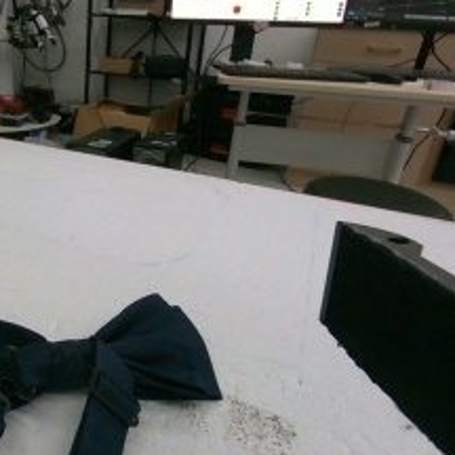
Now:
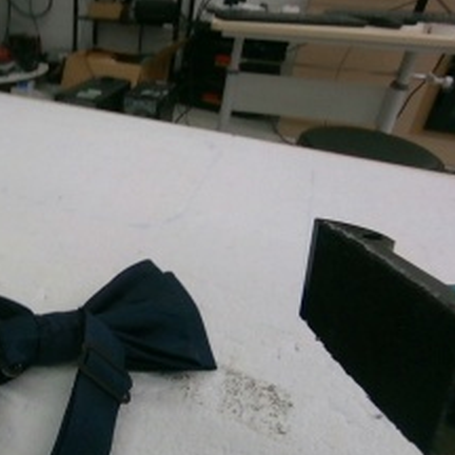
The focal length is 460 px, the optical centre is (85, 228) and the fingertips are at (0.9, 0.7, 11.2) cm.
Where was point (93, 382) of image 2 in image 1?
[103, 404]
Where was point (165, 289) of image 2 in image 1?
[172, 322]
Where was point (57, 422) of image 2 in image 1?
[68, 444]
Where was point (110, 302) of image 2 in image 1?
[120, 332]
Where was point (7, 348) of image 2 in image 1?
[22, 372]
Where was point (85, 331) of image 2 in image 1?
[96, 357]
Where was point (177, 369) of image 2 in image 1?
[184, 398]
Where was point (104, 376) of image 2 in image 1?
[113, 399]
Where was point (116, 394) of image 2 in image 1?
[124, 417]
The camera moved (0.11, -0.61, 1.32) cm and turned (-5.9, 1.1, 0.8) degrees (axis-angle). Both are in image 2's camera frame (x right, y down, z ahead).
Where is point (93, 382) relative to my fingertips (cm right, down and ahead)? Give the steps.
In image 1: (103, 404)
Lens distortion: small
Corrected for the turn = (103, 404) rotated by (5.9, -1.1, -0.8) degrees = (96, 351)
Parallax in y = 351 − 382 = -31 px
Pixels from centre = 351 − 228 = 123 px
Depth = (focal length × move down − pixels from centre × move ahead) ÷ parallax = (460 × (-0.61) − 123 × 1.32) ÷ (-31) = (-280.6 − 162.36) ÷ (-31) = -442.96 ÷ (-31) = 14.3 cm
Right of the camera = (x − centre x) × depth ÷ focal length = (93 − 85) × 14.3 ÷ 460 = 0.2 cm
Down from the camera = (y − centre y) × depth ÷ focal length = (382 − 228) × 14.3 ÷ 460 = 4.8 cm
Offset = (right, down, depth) − fingertips = (0.2, 4.8, 14.3) − (0.9, 0.7, 11.2) = (-0.7, 4.1, 3.1) cm
Between the fingers? no
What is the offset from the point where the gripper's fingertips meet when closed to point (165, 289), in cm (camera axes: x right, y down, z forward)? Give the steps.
In image 1: (172, 322)
Lens distortion: small
Corrected for the turn = (172, 322) rotated by (5.9, -1.1, -0.8) degrees = (163, 272)
Parallax in y = 272 − 289 = -17 px
Pixels from centre = 272 − 228 = 44 px
Depth = (focal length × move down − pixels from centre × move ahead) ÷ parallax = (460 × (-0.61) − 44 × 1.32) ÷ (-17) = (-280.6 − 58.08) ÷ (-17) = -338.68 ÷ (-17) = 19.9 cm
Right of the camera = (x − centre x) × depth ÷ focal length = (165 − 85) × 19.9 ÷ 460 = 3.5 cm
Down from the camera = (y − centre y) × depth ÷ focal length = (289 − 228) × 19.9 ÷ 460 = 2.6 cm
Offset = (right, down, depth) − fingertips = (3.5, 2.6, 19.9) − (0.9, 0.7, 11.2) = (2.6, 1.9, 8.7) cm
Between the fingers? no
